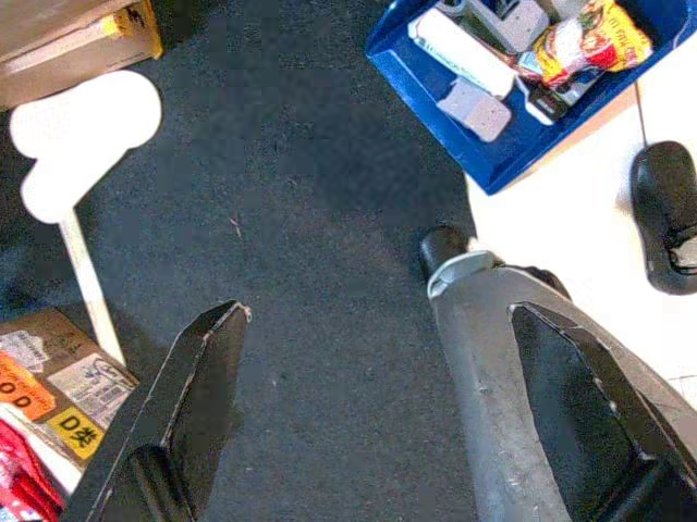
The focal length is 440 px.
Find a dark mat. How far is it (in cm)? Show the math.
Position in the image: (295, 216)
Opposite edges: (94, 263), (416, 259)
Size in pixels = √((416 − 94)² + (263 − 259)²) = 322 px
Actual size ≈ 52.2 cm
Depth = focal length × actual size ÷ size in pixels = 440 × 52.2 ÷ 322 = 71.3 cm
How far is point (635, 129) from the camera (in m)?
0.570
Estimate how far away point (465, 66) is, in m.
0.550
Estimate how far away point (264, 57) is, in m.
0.624
